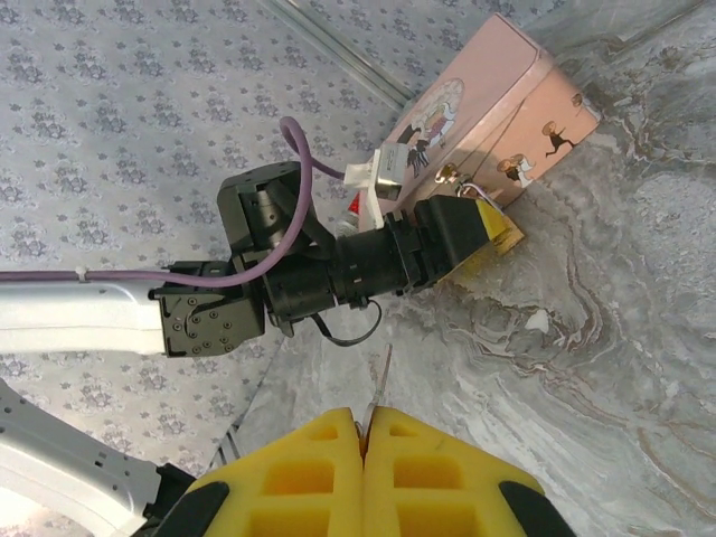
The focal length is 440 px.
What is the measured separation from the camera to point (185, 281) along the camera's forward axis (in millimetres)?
331

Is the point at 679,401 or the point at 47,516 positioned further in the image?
the point at 47,516

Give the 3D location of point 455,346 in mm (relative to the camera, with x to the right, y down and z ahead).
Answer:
(86, 69, 389)

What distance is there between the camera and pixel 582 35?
1.533 feet

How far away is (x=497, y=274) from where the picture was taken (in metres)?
0.39

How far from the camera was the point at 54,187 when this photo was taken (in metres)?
0.67

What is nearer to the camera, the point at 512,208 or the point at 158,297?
the point at 158,297

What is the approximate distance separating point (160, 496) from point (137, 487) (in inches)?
1.10

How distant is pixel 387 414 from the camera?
88 millimetres

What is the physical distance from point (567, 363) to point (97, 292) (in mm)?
339

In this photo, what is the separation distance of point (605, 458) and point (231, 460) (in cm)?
61.9

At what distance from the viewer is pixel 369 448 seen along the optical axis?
0.07 m

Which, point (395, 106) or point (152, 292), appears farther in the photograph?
point (395, 106)

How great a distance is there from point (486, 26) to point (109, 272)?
444 millimetres

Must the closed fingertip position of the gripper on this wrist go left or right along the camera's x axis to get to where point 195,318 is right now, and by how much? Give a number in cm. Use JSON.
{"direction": "left", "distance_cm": 12.6}

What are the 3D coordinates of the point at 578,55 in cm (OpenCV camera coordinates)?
(23.0, -22.4, 45.4)

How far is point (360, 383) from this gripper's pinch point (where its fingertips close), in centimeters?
41.0

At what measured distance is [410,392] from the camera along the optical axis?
41.2cm

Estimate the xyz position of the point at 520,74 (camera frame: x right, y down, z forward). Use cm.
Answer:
(13.0, -15.7, 34.9)

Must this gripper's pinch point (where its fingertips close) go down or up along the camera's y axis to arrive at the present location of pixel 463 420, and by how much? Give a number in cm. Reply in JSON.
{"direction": "down", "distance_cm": 8.2}

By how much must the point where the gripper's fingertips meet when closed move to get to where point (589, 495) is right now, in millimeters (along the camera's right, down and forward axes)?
(125, 89, 144)

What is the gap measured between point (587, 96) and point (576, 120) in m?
0.06

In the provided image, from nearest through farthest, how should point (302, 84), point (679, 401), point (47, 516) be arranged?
point (679, 401) < point (47, 516) < point (302, 84)

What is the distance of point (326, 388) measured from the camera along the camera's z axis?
21.83 inches

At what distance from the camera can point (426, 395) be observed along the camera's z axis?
39.0 cm

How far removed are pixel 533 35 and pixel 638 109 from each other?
279mm

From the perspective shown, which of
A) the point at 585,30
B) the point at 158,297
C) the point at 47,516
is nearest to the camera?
the point at 158,297
